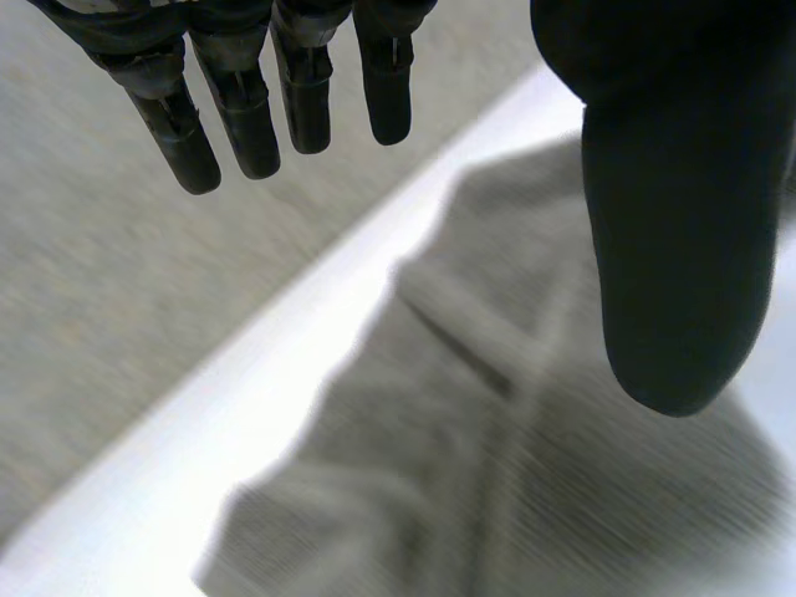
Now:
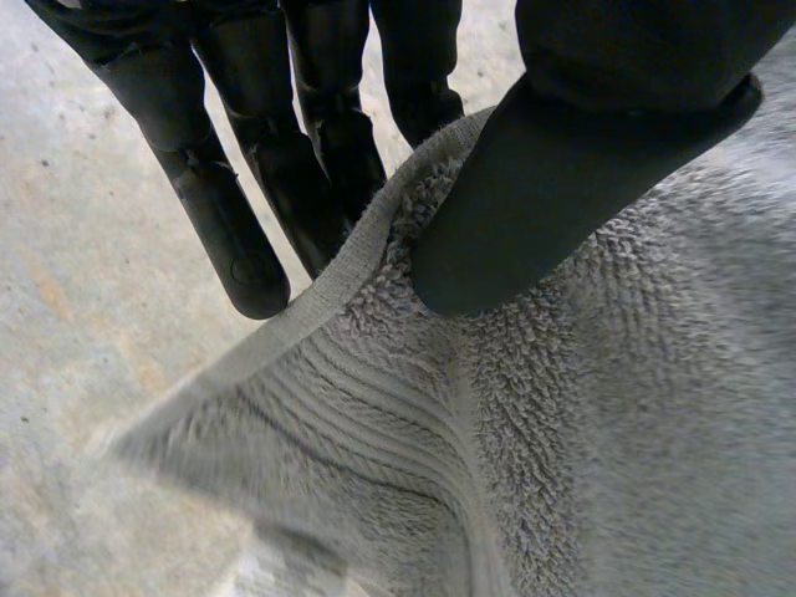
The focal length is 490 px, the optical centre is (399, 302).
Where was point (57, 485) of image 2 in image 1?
out of view
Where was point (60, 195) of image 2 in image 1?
out of view
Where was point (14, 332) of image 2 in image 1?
out of view
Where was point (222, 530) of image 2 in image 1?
[12, 307]
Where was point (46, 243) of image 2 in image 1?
out of view
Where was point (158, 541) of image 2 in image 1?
out of view
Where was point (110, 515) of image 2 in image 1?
out of view
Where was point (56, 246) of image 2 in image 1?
out of view
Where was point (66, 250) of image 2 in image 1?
out of view
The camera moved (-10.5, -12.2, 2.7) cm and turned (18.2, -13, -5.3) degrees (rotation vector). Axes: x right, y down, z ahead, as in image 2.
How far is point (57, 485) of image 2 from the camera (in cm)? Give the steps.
Match in image 1: out of view, so can't triangulate
Depth ≈ 56.3 cm
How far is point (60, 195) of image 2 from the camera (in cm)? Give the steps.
Match in image 1: out of view, so can't triangulate
Depth ≈ 59.8 cm
